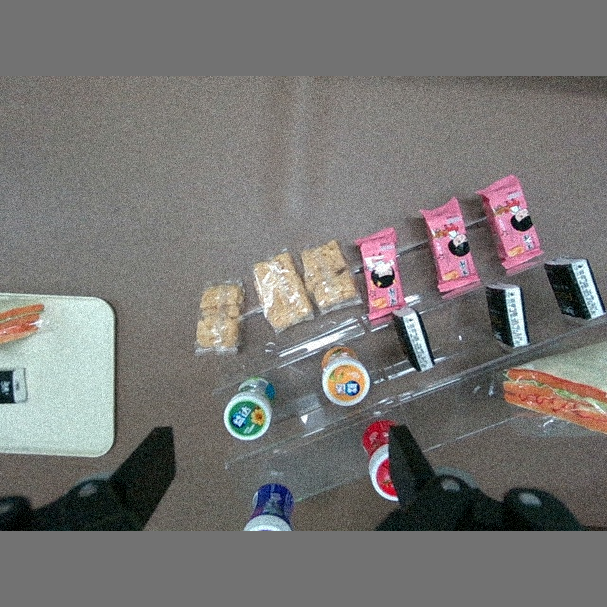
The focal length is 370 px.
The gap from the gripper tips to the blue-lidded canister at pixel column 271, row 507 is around 310mm.
